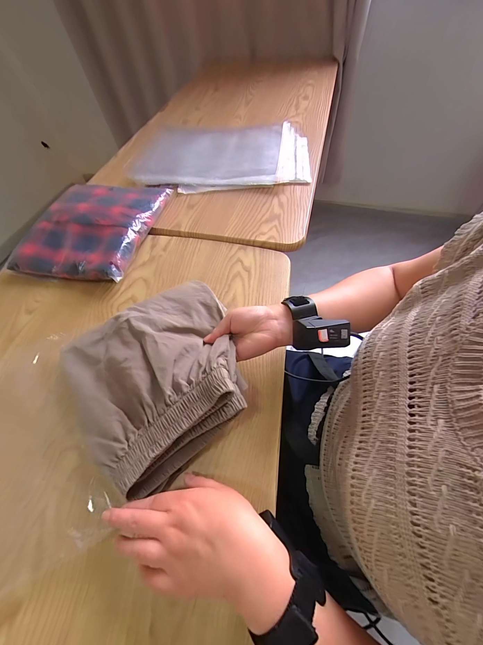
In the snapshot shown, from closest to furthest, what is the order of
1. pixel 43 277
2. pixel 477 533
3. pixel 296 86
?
1. pixel 477 533
2. pixel 43 277
3. pixel 296 86

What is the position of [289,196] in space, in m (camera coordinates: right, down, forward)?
(0.113, -0.295, 0.598)

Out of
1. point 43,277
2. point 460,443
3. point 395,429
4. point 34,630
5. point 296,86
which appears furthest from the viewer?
point 296,86

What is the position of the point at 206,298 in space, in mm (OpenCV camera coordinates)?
(-52, -35, 379)

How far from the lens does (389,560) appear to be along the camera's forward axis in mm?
172

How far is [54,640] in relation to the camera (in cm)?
25.1

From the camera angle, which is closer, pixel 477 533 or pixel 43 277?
pixel 477 533

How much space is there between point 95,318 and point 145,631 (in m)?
0.41

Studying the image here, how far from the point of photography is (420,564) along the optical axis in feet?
0.51

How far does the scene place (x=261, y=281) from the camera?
0.48 meters

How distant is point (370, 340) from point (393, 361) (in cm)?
4.6

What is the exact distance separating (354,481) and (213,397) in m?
0.15

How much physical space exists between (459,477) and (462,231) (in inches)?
9.33

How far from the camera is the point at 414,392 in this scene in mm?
204

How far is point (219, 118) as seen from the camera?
87.6 centimetres

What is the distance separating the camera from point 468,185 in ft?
4.74

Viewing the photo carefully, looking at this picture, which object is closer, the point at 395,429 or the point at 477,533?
the point at 477,533

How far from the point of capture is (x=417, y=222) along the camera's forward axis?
164.3 centimetres

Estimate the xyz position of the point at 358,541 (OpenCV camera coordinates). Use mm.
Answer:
(89, 167, 194)

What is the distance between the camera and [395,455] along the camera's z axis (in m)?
0.19

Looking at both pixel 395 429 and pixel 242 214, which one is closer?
pixel 395 429

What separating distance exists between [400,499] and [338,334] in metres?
0.16

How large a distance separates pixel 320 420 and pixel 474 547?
0.30 metres
